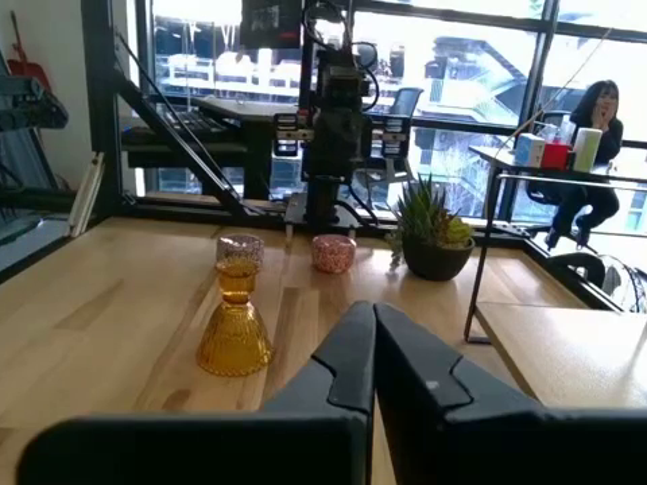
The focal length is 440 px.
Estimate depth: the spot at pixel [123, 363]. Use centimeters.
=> 38.8 centimeters
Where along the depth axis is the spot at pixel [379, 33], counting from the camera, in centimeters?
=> 339.9 centimeters
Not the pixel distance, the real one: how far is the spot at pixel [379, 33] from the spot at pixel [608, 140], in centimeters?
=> 185.3 centimeters
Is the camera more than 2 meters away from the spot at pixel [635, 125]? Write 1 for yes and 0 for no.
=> 1
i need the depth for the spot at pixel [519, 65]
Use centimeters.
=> 341.6 centimeters
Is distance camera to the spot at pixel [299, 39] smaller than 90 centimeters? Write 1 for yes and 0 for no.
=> 0
